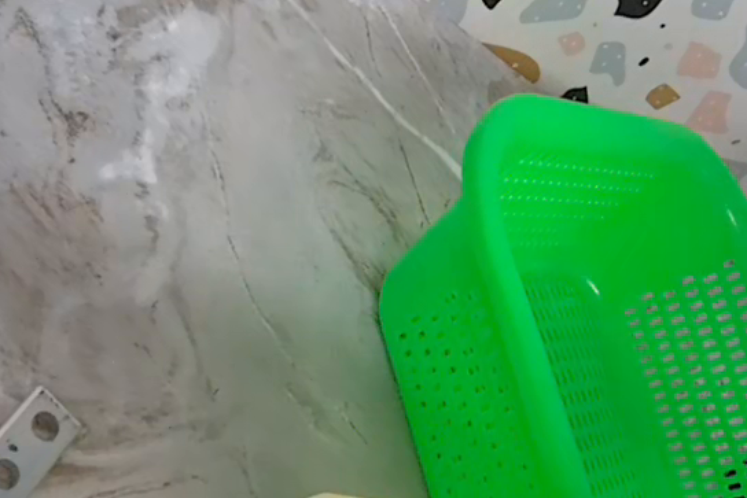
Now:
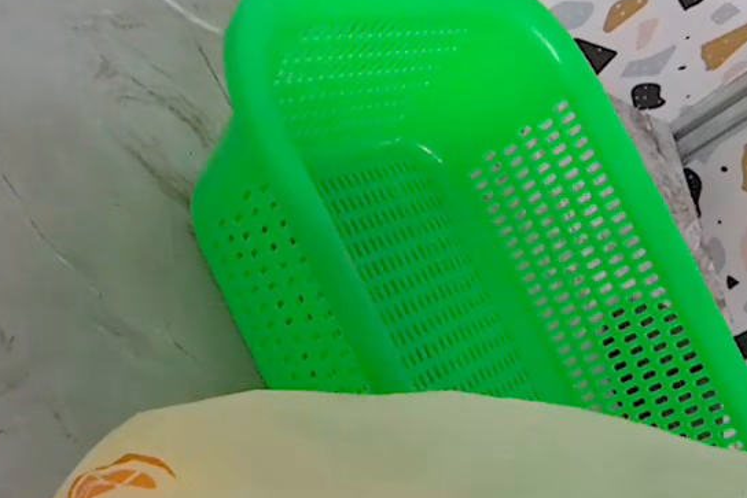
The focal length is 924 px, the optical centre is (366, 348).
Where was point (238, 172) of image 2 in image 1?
[444, 275]
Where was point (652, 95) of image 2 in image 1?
out of view
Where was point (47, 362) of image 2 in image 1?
[242, 420]
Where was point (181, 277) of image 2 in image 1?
[363, 361]
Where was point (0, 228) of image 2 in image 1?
[220, 285]
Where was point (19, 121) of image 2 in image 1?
[247, 189]
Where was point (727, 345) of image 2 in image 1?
out of view
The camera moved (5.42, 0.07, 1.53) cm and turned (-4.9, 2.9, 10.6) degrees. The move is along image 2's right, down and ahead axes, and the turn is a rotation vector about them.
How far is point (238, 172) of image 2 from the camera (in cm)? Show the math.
Match in image 1: (444, 275)
Lens distortion: small, but non-square pixels can throw off triangulation
Depth by eye ≈ 36.0 cm
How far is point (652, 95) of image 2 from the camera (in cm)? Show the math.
Match in image 1: out of view, so can't triangulate
Depth by eye ≈ 81.8 cm
